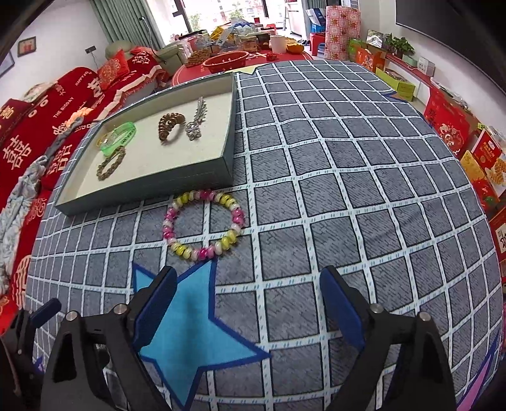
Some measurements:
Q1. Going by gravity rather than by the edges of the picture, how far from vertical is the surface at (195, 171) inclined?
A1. about 2°

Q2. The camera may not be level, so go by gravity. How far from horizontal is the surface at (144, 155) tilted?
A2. about 0°

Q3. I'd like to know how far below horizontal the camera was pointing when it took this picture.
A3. about 57°

